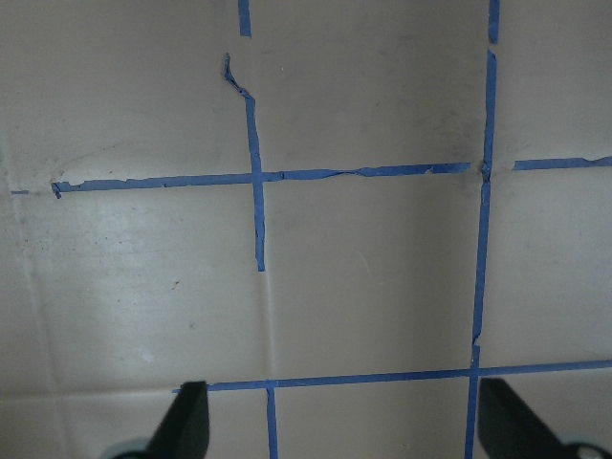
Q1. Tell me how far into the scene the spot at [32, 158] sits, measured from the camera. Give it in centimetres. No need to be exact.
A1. Looks like 44 cm.

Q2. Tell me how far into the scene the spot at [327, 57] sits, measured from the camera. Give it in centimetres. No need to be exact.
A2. Looks like 43 cm.

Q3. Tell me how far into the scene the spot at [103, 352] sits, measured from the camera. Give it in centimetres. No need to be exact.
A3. Looks like 50 cm.

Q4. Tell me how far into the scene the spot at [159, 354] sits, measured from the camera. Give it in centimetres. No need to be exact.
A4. Looks like 50 cm.

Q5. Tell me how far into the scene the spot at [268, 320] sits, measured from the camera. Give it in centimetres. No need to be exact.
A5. Looks like 49 cm.

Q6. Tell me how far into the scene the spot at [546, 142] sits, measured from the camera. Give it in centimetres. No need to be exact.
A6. Looks like 46 cm.

